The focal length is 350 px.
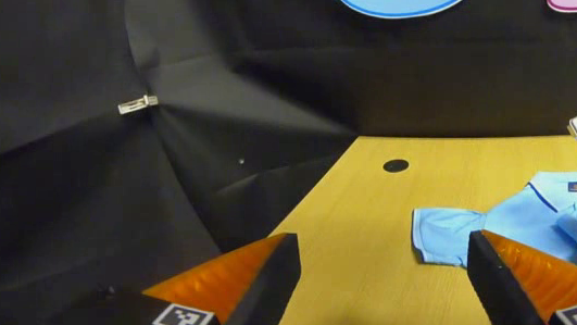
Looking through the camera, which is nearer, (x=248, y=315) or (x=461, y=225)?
(x=248, y=315)

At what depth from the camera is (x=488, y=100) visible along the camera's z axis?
61.0 centimetres

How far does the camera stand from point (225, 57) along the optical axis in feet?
2.616

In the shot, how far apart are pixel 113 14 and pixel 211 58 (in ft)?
0.883

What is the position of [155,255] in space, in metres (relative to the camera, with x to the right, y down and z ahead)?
(-0.330, 0.270, 0.785)

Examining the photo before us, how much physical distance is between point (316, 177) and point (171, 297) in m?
0.828

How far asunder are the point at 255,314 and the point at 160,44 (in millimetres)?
765

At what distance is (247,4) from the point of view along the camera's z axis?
709mm

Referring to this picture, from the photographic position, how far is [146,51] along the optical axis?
2.346 ft

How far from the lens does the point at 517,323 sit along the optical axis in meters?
0.081

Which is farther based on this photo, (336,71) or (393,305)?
(336,71)

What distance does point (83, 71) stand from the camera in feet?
2.011

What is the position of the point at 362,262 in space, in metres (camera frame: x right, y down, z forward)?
(0.097, 0.169, 0.486)

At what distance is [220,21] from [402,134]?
0.529 m

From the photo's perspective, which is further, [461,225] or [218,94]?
[218,94]

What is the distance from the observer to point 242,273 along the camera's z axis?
130 millimetres

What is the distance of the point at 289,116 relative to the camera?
858mm

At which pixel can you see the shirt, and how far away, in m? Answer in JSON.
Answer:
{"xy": [525, 221], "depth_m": 0.444}
